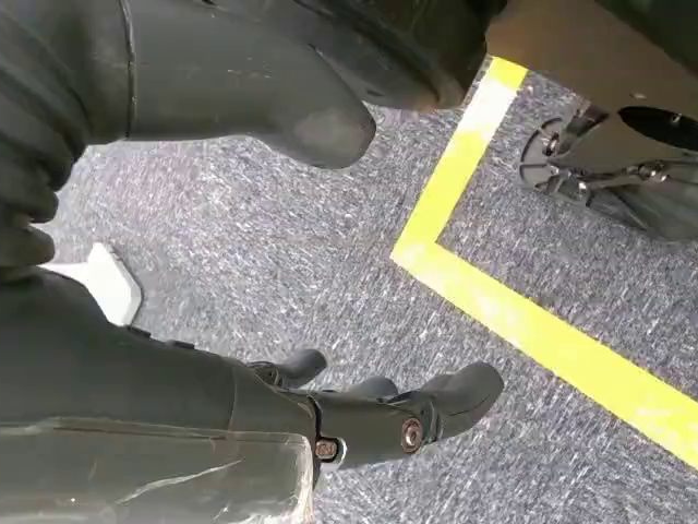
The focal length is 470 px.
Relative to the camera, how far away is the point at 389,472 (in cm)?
68.8

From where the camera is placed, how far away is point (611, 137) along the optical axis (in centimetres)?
26.8

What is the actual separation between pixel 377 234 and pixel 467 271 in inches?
6.70

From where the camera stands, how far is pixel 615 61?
163 millimetres

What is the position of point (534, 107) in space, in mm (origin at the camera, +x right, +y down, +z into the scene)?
(254, -211, 630)

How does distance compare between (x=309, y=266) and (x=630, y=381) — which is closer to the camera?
(x=630, y=381)

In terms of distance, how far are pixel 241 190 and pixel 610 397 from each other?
0.771m

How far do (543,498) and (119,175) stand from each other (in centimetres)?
127.7

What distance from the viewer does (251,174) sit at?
3.244 feet

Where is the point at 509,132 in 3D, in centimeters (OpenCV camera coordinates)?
(22.5, -18.1, 64.7)

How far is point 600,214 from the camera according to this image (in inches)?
21.75

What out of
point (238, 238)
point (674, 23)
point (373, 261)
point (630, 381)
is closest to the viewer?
point (674, 23)

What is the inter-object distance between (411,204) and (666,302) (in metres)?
0.370

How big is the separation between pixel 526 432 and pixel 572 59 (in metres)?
0.512

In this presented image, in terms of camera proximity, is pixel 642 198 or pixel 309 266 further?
pixel 309 266

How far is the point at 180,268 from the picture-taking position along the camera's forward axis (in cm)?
108.5

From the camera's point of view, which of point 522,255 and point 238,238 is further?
point 238,238

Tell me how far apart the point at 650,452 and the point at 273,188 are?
0.744m

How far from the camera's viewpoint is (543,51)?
0.594 ft

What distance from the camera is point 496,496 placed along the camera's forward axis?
0.588m

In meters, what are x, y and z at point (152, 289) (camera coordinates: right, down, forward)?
(-0.462, 0.066, 1.140)

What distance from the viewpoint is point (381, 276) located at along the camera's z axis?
0.747 m

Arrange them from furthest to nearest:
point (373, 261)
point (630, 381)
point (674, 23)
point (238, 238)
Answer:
point (238, 238) → point (373, 261) → point (630, 381) → point (674, 23)
